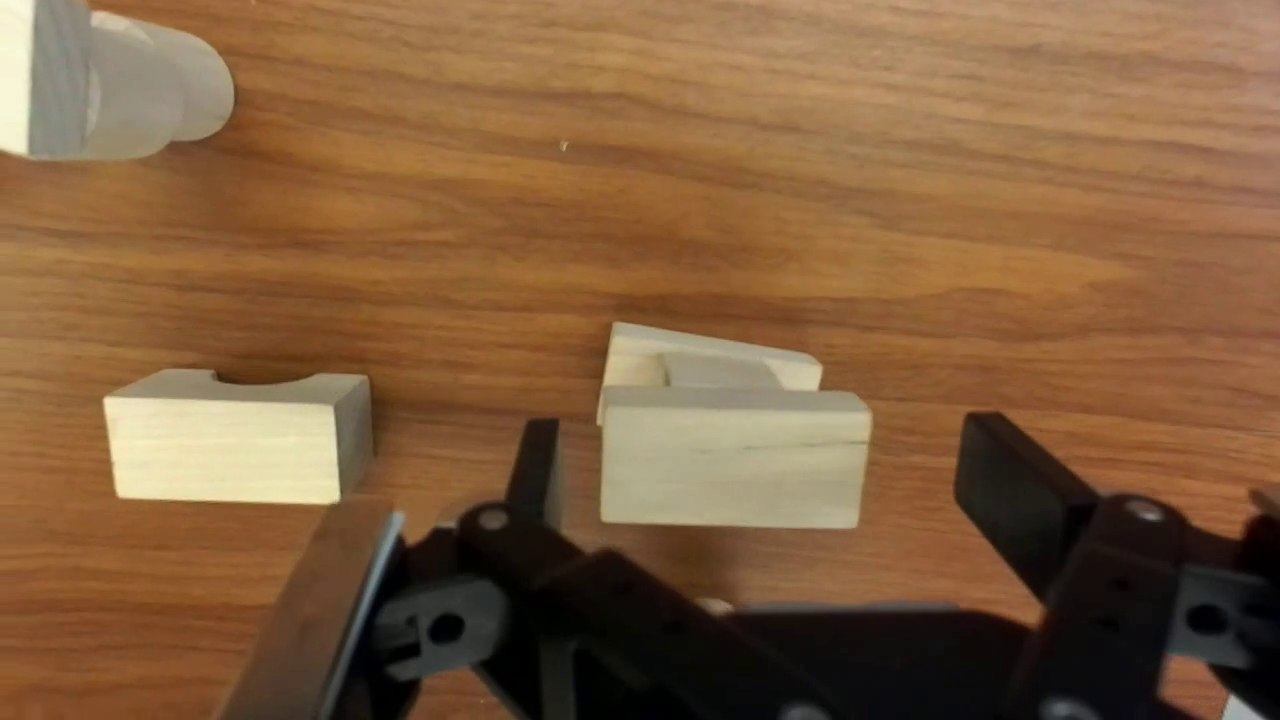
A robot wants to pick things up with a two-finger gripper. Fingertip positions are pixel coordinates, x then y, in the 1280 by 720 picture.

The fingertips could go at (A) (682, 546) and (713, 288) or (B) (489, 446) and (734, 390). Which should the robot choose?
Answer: A

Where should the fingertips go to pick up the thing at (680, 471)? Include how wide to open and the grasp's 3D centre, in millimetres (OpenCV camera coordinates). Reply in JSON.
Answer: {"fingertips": [[577, 490], [871, 344]], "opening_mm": 85, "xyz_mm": [21, 15, 191]}

